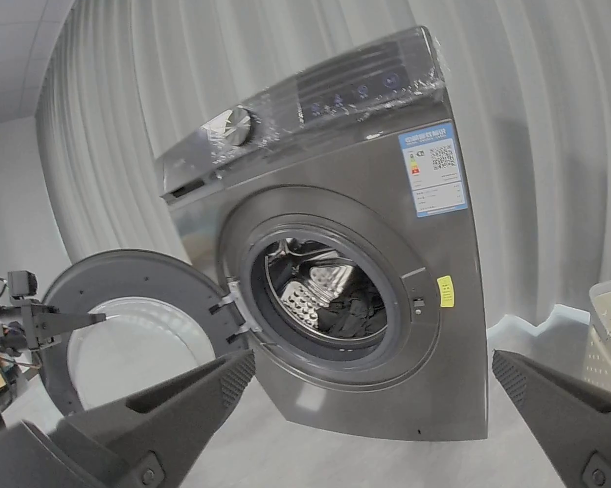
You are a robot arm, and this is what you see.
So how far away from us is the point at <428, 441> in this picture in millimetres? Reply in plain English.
It's roughly 497 mm from the lens.
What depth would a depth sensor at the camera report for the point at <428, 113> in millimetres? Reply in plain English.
Maybe 251 mm.
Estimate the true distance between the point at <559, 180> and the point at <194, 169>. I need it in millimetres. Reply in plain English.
I get 916 mm.
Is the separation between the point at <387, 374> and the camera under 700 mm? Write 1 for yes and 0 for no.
1
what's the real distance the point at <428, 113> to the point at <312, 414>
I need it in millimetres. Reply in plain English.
Roughly 756 mm.
